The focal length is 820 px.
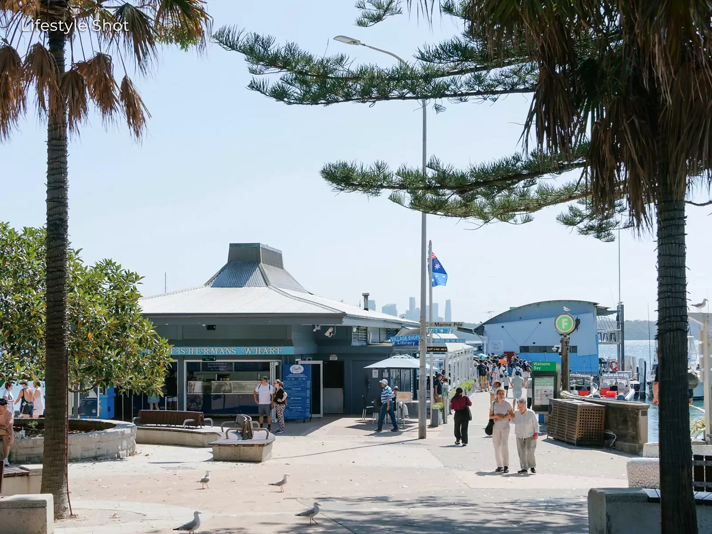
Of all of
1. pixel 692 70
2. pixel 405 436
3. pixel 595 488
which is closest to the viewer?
pixel 692 70

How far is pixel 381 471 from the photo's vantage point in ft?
51.9

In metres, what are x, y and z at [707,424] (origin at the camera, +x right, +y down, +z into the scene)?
(5.31, 2.38, 12.30)

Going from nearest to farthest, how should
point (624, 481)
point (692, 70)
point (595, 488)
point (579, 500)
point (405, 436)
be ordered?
point (692, 70), point (595, 488), point (579, 500), point (624, 481), point (405, 436)

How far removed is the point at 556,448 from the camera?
2014cm

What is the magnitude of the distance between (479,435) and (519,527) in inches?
536

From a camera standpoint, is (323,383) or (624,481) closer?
(624,481)

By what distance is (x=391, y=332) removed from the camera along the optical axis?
128 ft

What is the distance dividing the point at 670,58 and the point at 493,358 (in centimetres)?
5076

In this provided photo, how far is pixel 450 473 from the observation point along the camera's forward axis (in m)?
15.7

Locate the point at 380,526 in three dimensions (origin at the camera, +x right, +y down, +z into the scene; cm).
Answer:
(29, 306, 959)

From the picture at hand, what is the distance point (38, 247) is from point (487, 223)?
962 centimetres

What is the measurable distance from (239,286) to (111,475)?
55.9ft

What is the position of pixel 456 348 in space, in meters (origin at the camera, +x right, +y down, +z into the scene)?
(5.24, 4.22, 42.34)

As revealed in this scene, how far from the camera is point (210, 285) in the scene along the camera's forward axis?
31750mm

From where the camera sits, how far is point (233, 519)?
9.84 metres

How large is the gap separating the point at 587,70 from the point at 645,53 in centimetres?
116

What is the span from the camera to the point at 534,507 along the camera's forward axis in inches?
449

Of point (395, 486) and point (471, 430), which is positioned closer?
point (395, 486)

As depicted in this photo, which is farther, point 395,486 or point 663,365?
point 395,486

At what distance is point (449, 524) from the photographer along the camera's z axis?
9.77 meters

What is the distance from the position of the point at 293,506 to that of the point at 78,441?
6.71 meters

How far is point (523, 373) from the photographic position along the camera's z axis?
4475 centimetres
